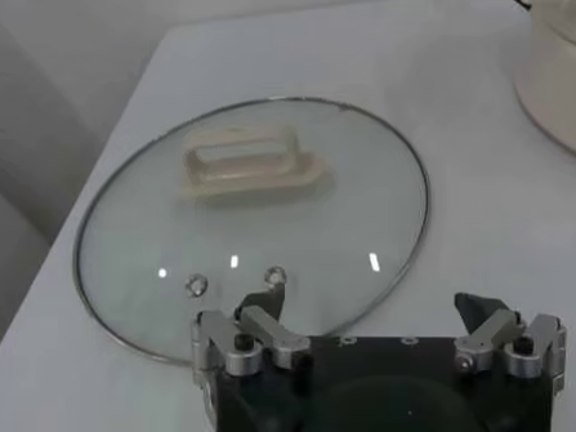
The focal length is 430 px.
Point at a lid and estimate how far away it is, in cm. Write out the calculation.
Pixel: (282, 183)
Endpoints: (75, 264), (427, 186)
Size in the image = sqrt((427 - 75)^2 + (264 - 186)^2) = 361 px
Real size ≈ 27.8 cm
Distance = focal length * real size / size in the image = 430 * 27.8 / 361 = 33.1 cm
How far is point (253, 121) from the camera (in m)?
0.425
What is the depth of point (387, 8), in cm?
59.2
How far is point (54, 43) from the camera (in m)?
0.624
